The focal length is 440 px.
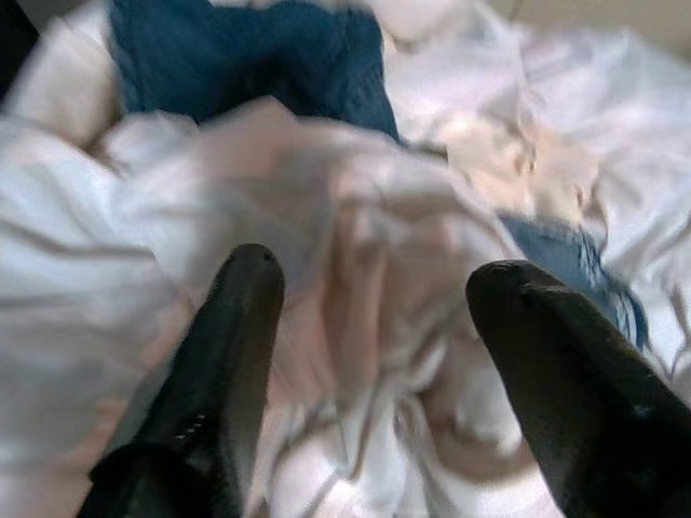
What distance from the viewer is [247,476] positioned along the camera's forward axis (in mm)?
70

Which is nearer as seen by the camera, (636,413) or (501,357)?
(636,413)

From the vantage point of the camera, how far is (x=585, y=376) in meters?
0.064

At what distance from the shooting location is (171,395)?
0.191 ft

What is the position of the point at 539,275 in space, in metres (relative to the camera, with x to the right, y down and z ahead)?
(0.038, 0.004, 0.086)

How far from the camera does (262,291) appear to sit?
0.084m

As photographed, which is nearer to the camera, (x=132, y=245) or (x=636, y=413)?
(x=636, y=413)

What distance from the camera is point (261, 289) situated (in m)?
0.084

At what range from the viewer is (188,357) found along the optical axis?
0.206 ft

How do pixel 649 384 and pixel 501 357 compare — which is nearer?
pixel 649 384

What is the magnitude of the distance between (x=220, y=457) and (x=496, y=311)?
0.060 m

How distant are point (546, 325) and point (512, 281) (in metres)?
0.014

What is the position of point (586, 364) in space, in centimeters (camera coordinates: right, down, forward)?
(3.6, 1.6, 6.4)

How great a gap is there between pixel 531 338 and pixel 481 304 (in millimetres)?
22

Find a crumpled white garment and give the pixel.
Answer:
(356,216)

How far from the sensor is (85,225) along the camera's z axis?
0.142 meters

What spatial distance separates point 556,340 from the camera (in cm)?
7.0
